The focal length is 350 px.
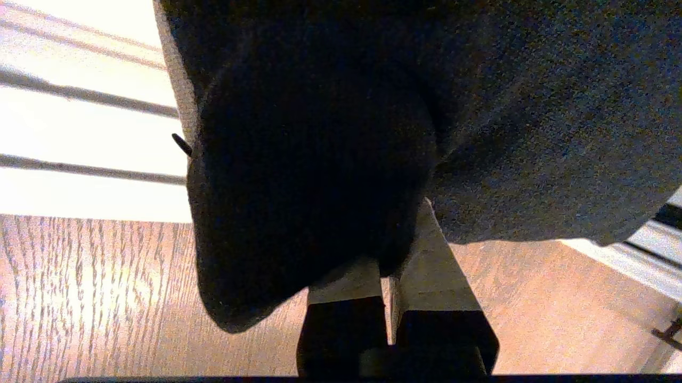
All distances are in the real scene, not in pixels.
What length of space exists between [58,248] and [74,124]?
16.8cm

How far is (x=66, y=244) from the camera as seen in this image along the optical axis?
0.29m

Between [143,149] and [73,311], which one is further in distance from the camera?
[73,311]

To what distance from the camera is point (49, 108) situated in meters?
0.17

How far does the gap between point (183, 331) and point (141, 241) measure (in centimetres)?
12.2

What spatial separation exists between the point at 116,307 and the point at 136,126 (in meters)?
0.23

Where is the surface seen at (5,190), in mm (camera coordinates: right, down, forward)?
(-173, -3, 177)

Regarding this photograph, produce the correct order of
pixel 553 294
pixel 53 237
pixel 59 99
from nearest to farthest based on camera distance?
pixel 59 99, pixel 53 237, pixel 553 294

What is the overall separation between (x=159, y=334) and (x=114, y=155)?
25.0 cm

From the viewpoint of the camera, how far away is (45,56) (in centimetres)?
16.7

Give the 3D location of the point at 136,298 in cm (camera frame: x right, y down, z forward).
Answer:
(-20.3, 10.1, 33.8)

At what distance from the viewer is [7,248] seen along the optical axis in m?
0.27

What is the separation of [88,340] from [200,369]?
119 mm

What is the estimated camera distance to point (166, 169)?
212 millimetres

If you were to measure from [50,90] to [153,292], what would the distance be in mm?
235

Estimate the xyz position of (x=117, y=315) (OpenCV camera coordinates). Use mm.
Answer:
(-219, 117, 334)

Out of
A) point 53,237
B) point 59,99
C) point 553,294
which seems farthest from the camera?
point 553,294

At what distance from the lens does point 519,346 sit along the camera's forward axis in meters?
0.74

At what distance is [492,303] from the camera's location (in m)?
0.61

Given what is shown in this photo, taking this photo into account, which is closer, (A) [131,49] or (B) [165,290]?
(A) [131,49]

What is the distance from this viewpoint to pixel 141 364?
36.7 centimetres

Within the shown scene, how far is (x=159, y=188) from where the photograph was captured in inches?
8.41

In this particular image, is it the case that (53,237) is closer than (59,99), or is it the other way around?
(59,99)
